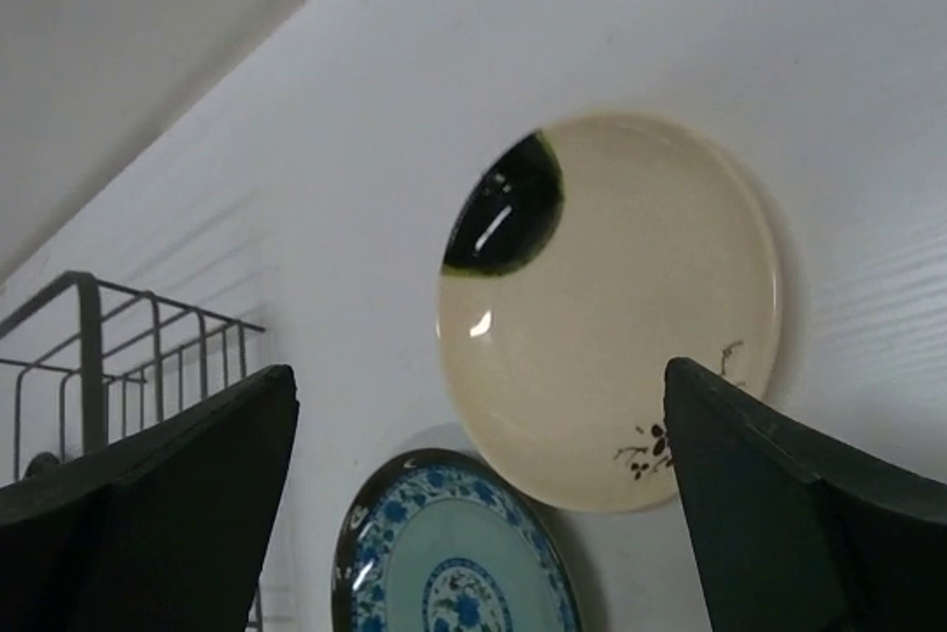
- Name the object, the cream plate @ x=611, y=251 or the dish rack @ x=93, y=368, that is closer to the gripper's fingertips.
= cream plate
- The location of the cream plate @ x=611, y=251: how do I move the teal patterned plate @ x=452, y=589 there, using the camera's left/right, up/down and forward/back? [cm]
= right: 6.6, up: 15.1 and back: 3.4
